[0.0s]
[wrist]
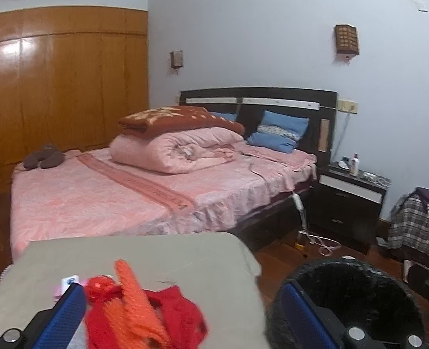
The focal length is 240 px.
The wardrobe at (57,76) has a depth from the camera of 2.5 m.
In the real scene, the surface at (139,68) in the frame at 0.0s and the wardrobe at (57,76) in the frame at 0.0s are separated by 1.2 m, point to point.
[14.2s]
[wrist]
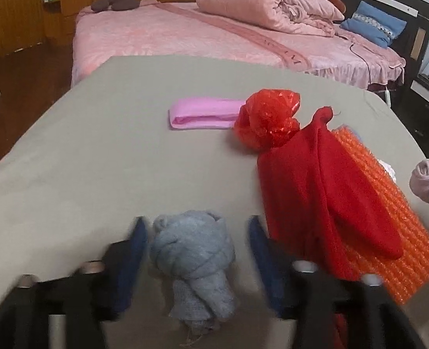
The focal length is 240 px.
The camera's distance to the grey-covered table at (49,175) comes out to 0.2 m.
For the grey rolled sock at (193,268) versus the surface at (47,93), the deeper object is the surface at (47,93).
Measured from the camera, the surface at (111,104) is 0.3 m away.
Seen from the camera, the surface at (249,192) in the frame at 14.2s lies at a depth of 0.2 m.
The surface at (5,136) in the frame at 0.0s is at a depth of 2.2 m.
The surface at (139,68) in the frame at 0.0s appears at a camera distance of 3.3 m.
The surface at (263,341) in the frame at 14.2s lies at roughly 0.1 m from the camera.
